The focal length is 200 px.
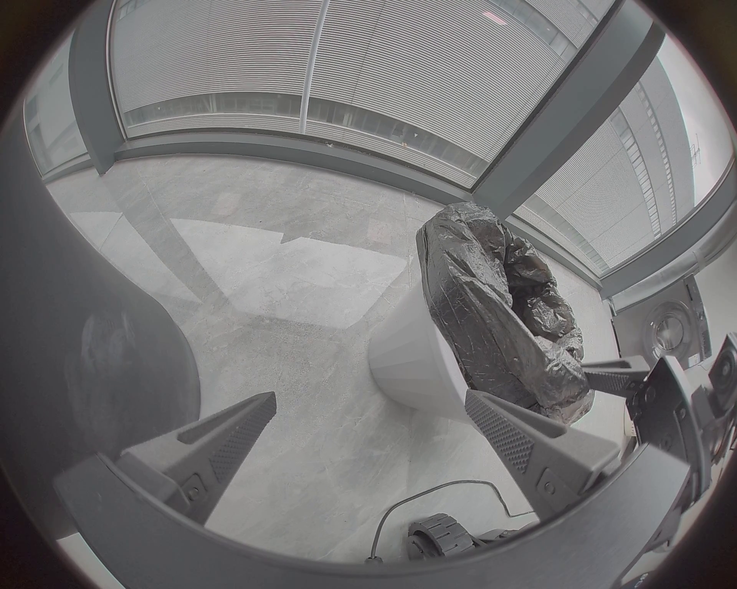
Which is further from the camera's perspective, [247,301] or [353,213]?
[353,213]

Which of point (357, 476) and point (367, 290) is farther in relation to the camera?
point (367, 290)

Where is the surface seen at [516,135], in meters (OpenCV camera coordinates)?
(0.403, -0.442, 0.375)

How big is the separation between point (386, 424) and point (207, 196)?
592 mm

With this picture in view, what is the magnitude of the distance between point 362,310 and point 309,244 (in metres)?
0.171

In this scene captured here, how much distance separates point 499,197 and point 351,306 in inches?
20.51

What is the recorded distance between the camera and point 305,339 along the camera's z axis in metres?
0.312

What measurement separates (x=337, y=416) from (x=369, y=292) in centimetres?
22.8

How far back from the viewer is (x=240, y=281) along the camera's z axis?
1.029ft

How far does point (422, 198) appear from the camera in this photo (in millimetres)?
569

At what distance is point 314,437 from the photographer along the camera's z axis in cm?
24.6

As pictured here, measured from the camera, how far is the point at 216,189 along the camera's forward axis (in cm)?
36.0

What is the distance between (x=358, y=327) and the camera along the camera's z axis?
351 mm

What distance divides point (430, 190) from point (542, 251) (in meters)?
0.664

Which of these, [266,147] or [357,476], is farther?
[266,147]

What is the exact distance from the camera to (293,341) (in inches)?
12.04

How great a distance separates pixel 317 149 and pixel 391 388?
2.037ft

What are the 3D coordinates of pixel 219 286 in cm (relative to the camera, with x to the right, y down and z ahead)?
(-26.5, -1.5, 29.7)

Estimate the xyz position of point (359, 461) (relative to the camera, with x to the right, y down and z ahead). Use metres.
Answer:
(-0.017, 0.250, 0.244)

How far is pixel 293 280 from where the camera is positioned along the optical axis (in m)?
0.347

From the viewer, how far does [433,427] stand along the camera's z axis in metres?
0.290
